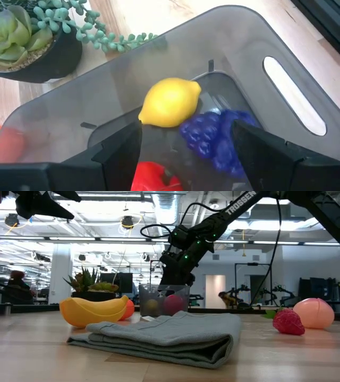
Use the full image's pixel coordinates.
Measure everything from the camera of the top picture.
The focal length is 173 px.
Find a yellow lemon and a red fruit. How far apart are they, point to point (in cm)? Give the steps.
Yellow lemon: at (170, 102), depth: about 14.2 cm
Red fruit: at (151, 178), depth: about 12.4 cm
Difference in the image plane: about 5.5 cm
Depth difference = 14.2 - 12.4 = 1.8 cm
Total distance = sqrt(difference in the image plane^2 + depth difference^2) = sqrt(5.5^2 + 1.8^2) = 5.8 cm
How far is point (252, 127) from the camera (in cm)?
9.1
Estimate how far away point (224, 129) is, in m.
0.12
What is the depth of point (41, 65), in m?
0.17
